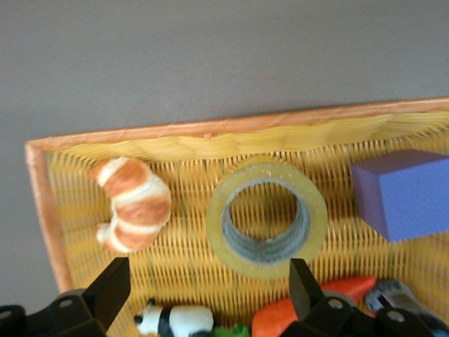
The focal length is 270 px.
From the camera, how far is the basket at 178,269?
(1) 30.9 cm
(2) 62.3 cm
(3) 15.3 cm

1

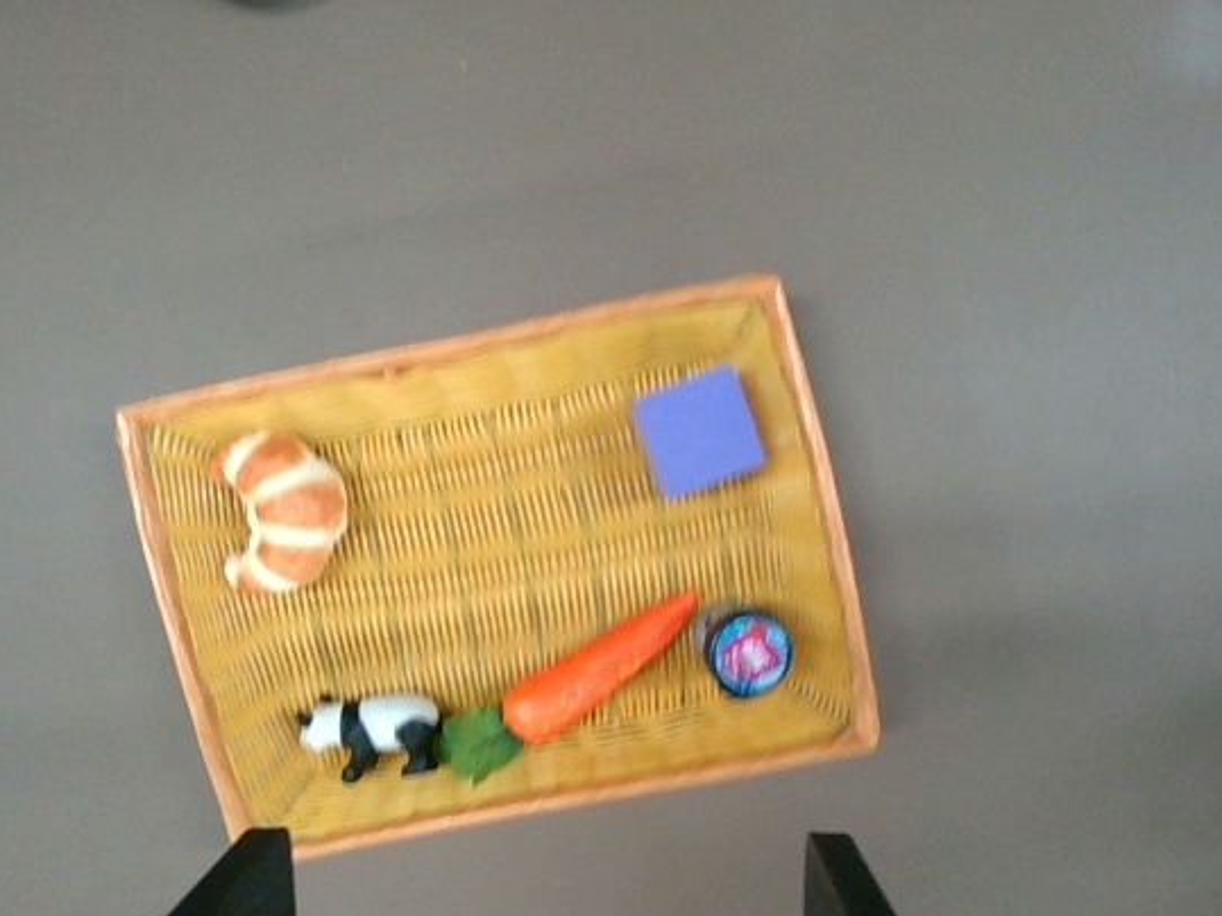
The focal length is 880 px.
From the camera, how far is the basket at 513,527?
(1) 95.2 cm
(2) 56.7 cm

2

